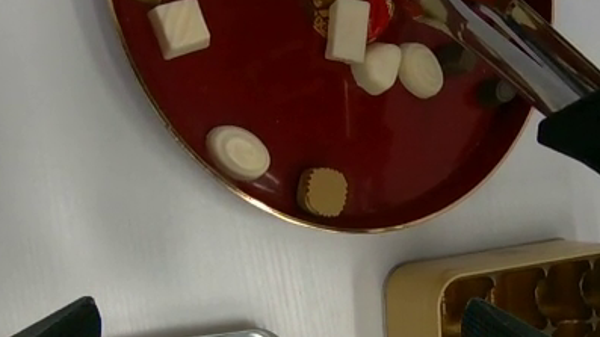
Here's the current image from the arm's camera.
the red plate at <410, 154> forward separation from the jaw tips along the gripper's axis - 212 mm
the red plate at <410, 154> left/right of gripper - right
